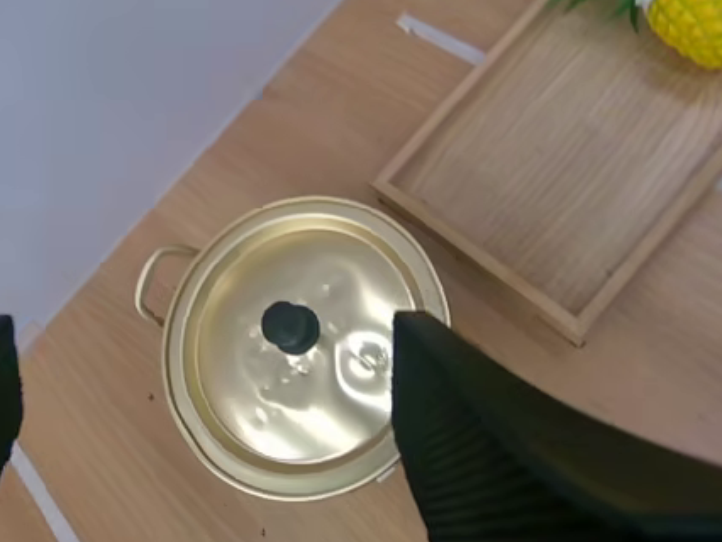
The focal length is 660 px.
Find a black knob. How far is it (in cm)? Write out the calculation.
Pixel: (288, 324)
Opposite edges: (261, 328), (319, 328)
Size in the image = 319 - 261 = 58 px
Physical size ≈ 3.7 cm
Distance = focal length × physical size / size in the image = 660 × 3.7 / 58 = 42.1 cm
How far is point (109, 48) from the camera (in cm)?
48.0
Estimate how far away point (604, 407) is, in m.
0.384
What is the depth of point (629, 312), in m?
0.404
